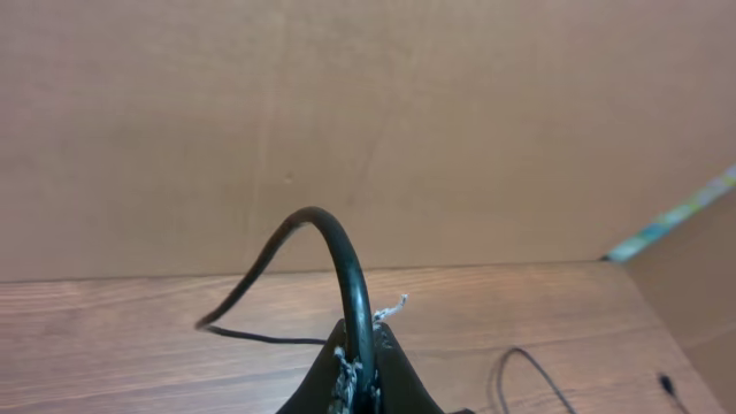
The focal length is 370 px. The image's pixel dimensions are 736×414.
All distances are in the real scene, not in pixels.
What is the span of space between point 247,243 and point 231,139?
200mm

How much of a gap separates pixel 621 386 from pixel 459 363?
33.1 cm

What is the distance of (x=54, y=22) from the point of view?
11.69 inches

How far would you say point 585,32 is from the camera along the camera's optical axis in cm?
40.3

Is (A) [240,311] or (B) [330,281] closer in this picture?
(A) [240,311]

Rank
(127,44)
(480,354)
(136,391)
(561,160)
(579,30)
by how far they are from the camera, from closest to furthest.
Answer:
(127,44) < (579,30) < (136,391) < (561,160) < (480,354)

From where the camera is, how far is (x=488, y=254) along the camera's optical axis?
30.00 inches

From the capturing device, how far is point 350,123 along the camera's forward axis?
436mm

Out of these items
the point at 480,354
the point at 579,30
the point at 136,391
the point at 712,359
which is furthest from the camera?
the point at 712,359

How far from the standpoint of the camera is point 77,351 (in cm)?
48.9

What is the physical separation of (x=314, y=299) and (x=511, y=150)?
1.287ft

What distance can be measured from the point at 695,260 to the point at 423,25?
2.667 ft

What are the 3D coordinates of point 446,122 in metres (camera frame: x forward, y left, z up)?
(0.465, -0.097, 0.106)

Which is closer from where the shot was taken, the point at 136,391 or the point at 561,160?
the point at 136,391

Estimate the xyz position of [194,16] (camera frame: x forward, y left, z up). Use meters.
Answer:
(0.315, 0.148, 0.163)

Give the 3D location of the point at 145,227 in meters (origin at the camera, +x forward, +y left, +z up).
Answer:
(0.495, 0.299, -0.026)

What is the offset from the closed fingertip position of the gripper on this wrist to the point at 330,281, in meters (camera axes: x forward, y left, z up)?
(0.571, 0.068, -0.097)

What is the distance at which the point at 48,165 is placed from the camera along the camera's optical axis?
39.4 cm

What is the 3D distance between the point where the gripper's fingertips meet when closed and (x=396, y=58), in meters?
0.345

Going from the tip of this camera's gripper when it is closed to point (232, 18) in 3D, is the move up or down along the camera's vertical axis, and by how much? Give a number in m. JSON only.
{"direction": "up", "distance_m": 0.198}

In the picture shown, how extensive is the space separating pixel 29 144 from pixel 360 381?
463 mm

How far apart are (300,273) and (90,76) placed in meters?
0.421

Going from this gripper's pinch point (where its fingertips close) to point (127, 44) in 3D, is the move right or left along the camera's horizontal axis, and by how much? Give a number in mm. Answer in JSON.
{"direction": "left", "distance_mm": 208}

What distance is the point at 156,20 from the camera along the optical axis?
31.1 cm

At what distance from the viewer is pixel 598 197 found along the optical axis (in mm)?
676

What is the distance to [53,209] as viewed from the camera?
1.445 ft

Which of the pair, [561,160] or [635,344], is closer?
[561,160]
